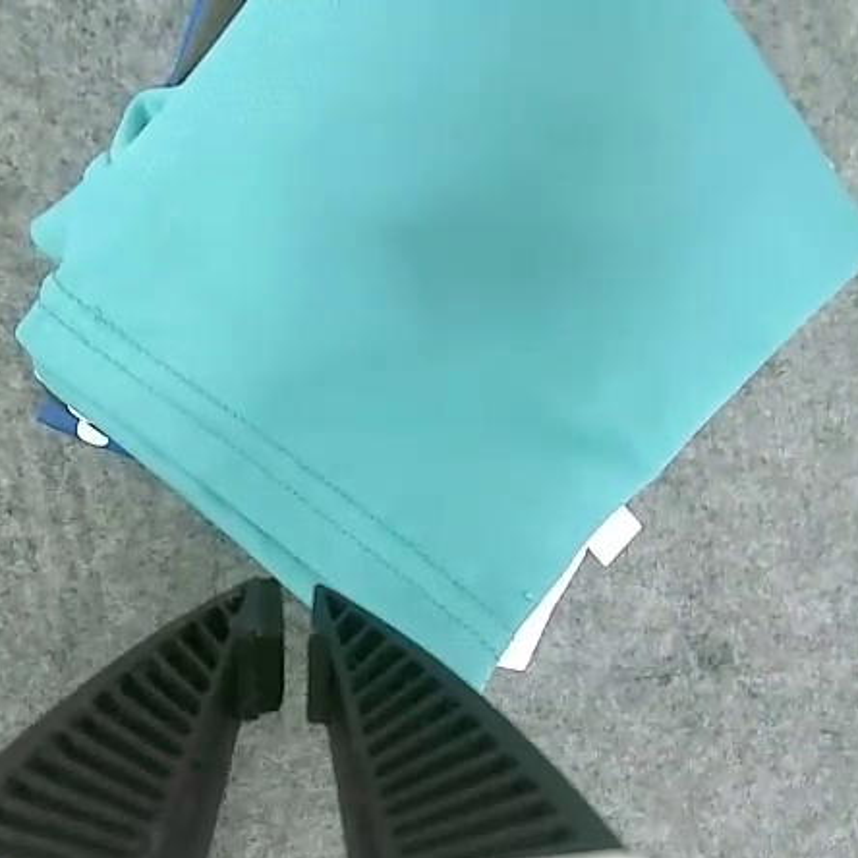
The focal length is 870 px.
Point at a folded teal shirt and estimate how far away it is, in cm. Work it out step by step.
Pixel: (480, 273)
Edges: (210, 48), (681, 448)
Size in pixels = √((681 − 210)² + (448 − 48)²) = 618 px
Real size ≈ 14.1 cm
Depth = focal length × real size / size in pixels = 870 × 14.1 / 618 = 19.8 cm
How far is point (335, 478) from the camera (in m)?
0.202
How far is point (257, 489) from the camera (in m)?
0.206
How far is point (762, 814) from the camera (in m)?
0.312
